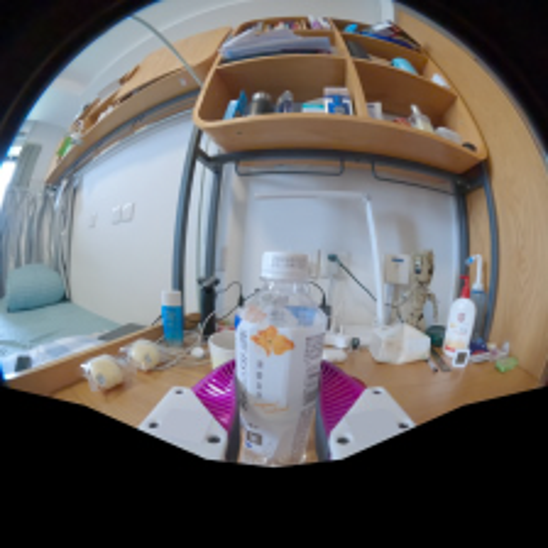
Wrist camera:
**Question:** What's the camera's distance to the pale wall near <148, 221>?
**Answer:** 75.4 cm.

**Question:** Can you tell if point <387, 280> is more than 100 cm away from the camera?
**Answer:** No

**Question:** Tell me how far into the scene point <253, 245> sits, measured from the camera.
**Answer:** Roughly 66.5 cm.

